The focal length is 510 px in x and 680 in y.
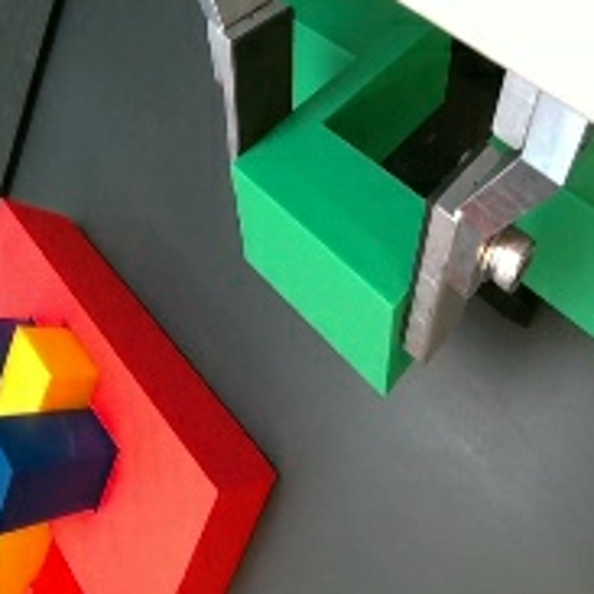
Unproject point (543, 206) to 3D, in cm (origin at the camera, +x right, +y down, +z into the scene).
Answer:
(7.4, -2.0, 15.3)

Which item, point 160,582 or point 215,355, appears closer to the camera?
point 160,582

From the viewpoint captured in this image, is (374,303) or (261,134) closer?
(374,303)

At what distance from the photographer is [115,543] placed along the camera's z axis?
0.876 feet

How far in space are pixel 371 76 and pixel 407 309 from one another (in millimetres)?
75

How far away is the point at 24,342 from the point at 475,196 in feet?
0.828

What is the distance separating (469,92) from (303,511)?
6.97 inches

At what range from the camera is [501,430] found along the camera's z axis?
0.726 ft

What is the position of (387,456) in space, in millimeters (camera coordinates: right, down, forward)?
(45, 59, 247)

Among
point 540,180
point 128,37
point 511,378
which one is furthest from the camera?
point 128,37

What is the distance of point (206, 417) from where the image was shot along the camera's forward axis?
0.279 metres

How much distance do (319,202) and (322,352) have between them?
5.12 inches

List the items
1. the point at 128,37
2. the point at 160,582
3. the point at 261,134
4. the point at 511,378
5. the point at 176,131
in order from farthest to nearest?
the point at 128,37 → the point at 176,131 → the point at 160,582 → the point at 511,378 → the point at 261,134

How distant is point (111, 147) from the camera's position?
37.4 centimetres

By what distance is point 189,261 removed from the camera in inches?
12.83

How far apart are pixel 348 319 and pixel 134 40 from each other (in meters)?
0.293

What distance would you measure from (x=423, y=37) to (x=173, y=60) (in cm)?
20.7

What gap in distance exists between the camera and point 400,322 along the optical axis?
135 millimetres

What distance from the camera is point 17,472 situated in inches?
8.95

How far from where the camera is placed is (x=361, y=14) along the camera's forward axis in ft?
0.661

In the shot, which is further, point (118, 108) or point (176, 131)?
point (118, 108)

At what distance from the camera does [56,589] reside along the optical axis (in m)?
0.315

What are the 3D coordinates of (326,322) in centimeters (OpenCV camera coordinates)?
(0.9, 0.6, 15.7)
